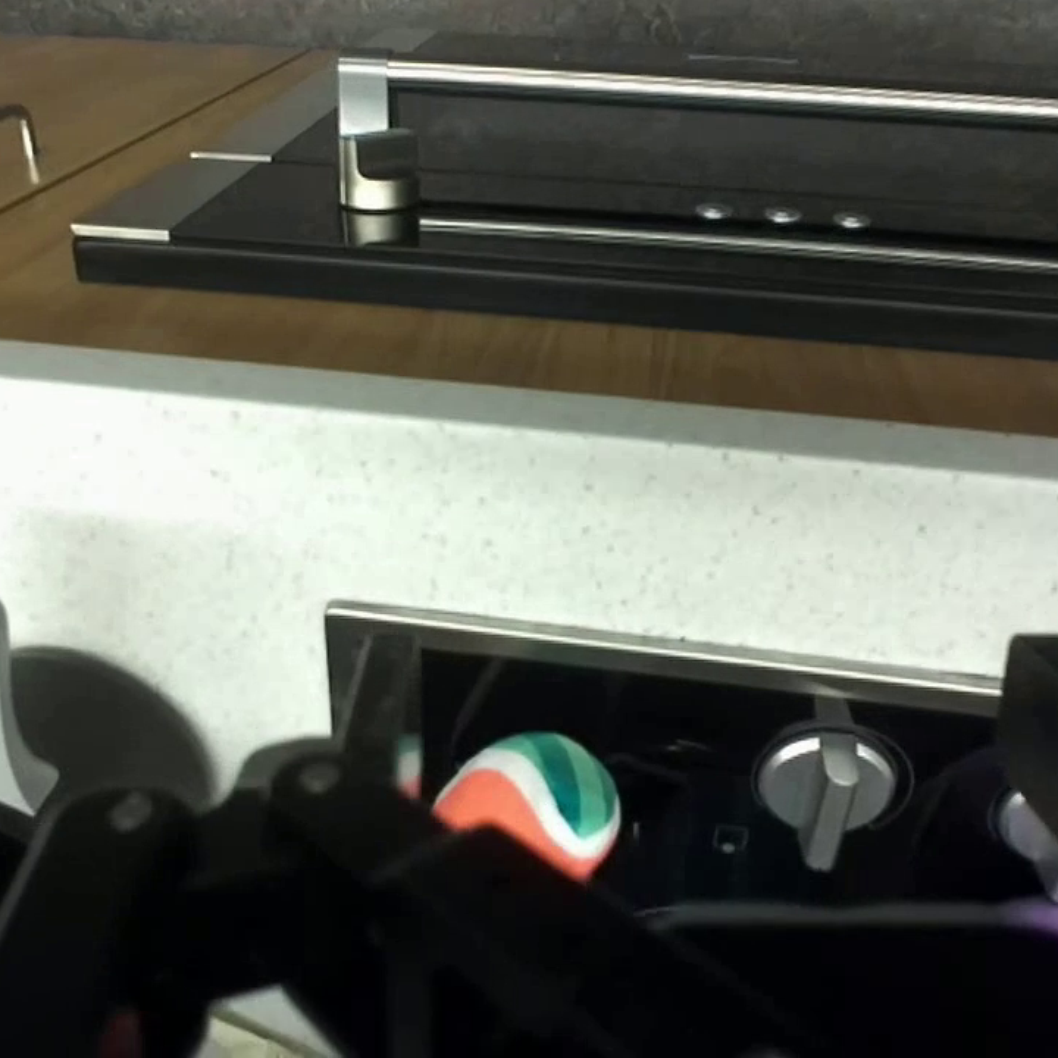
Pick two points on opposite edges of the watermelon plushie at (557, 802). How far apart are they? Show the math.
Physical span ≈ 4.9 cm
Edges: (465, 764), (618, 827)
Apparent span = sqrt((618 - 465)^2 + (827 - 764)^2) = 165 px
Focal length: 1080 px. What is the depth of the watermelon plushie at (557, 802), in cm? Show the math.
Depth = focal length * physical span / apparent span = 1080 * 4.9 / 165 = 32.1 cm
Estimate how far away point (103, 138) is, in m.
0.708
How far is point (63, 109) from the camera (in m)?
0.785
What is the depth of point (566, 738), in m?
0.322
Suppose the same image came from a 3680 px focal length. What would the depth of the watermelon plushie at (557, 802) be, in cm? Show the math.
Depth = focal length * physical span / apparent span = 3680 * 4.9 / 165 = 109.3 cm
